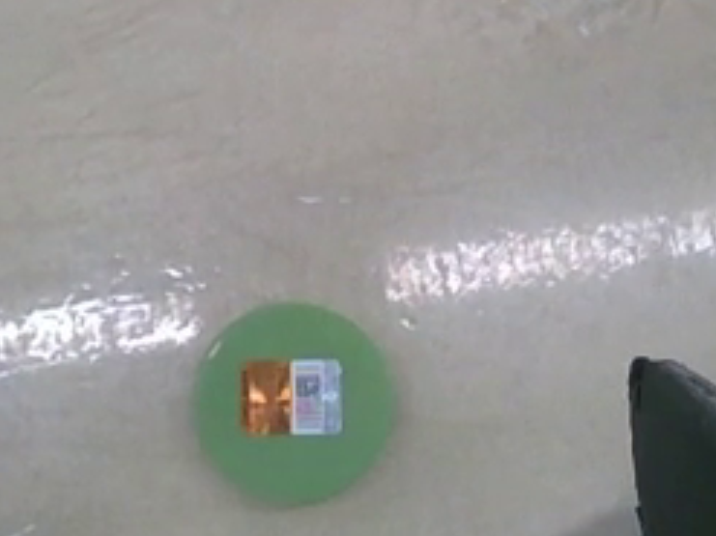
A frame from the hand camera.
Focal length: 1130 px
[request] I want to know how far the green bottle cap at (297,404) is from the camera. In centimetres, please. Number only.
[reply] 27.6
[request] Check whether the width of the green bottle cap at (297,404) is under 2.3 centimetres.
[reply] no
